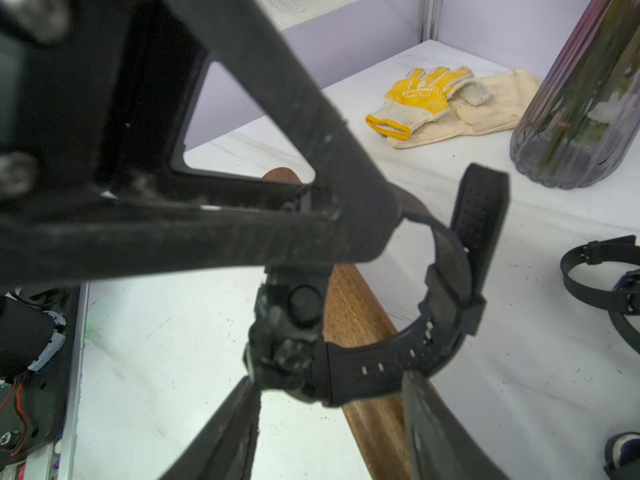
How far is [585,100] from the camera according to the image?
0.24 m

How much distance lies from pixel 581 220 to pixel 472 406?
0.21 meters

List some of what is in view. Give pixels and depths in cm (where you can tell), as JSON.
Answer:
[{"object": "watch", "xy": [427, 345]}, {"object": "stand", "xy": [347, 307], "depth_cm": 17.4}, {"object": "table", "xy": [531, 187], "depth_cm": 30.3}]

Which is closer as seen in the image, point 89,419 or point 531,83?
point 89,419

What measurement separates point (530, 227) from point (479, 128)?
156mm

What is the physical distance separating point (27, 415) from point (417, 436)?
0.35 metres

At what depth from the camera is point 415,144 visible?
1.226 feet

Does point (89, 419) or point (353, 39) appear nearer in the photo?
point (89, 419)

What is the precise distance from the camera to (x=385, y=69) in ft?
1.72

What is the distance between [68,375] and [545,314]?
45.3 cm

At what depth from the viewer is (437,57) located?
0.52m

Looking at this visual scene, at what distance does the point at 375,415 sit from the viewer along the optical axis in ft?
0.46

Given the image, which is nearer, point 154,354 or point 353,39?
point 154,354

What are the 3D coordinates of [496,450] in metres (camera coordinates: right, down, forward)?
(0.123, 0.136, 0.186)

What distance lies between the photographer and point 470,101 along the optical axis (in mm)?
392

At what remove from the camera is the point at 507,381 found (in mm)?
207

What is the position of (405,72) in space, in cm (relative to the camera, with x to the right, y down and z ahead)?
(16.4, -29.9, 50.3)

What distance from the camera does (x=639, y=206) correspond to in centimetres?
26.5
